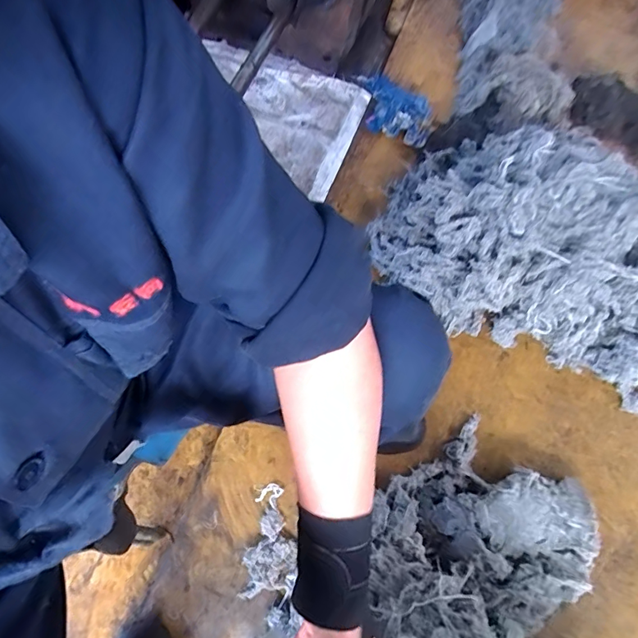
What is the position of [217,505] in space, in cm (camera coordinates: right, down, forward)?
(-17.4, 32.1, 77.0)

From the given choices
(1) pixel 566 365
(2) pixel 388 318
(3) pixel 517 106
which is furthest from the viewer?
(3) pixel 517 106

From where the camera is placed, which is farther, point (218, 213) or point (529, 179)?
point (529, 179)

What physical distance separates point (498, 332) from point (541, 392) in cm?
13.7

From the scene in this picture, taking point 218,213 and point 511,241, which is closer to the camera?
point 218,213

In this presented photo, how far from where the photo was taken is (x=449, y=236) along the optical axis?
0.813 m

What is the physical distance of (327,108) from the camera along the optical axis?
1.072 m

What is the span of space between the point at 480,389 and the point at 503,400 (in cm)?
4.5

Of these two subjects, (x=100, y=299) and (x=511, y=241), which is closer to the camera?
(x=100, y=299)

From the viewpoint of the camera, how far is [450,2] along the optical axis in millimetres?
1259

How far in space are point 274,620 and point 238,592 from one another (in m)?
0.072

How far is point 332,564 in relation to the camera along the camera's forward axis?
12.89 inches

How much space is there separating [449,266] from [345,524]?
23.10 inches

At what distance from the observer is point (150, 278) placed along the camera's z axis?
231 mm

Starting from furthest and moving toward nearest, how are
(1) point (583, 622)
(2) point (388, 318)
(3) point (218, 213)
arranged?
(1) point (583, 622), (2) point (388, 318), (3) point (218, 213)

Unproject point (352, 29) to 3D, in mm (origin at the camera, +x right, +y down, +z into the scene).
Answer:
(84, -712, 1101)

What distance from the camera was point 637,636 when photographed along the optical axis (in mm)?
712

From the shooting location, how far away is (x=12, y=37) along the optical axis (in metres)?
0.139

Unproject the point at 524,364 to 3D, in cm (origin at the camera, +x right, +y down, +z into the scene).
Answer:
(39.6, 8.8, 86.4)

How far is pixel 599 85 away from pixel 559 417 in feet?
2.501

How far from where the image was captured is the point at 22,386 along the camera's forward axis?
0.779 feet

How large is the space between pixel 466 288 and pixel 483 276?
0.038m

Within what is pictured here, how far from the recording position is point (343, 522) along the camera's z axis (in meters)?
0.332
